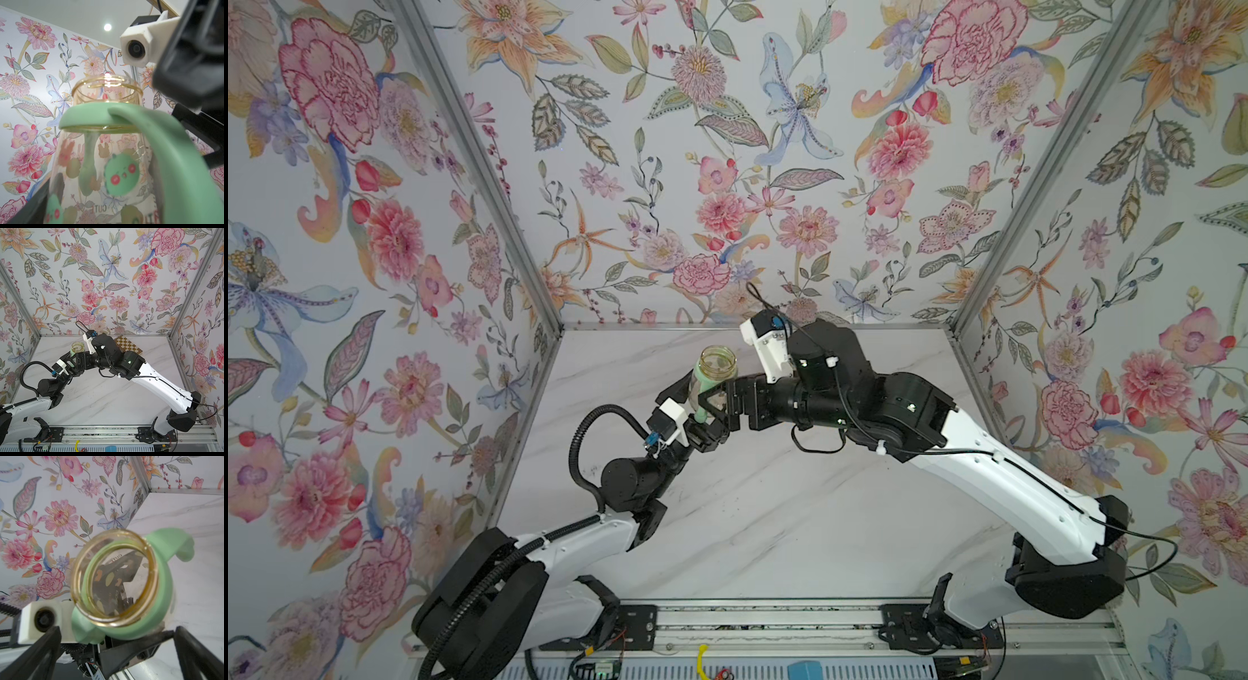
Report the depth value at pixel column 125, row 663.
[A] 4.9 inches [B] 9.5 inches
A
What is the distance between the camera and pixel column 162, row 501?
[A] 7.0 inches [B] 13.2 inches [C] 25.2 inches
C
So how far away from us is pixel column 218, row 511 in this picture?
[A] 18.1 inches [B] 27.7 inches [C] 11.7 inches
A
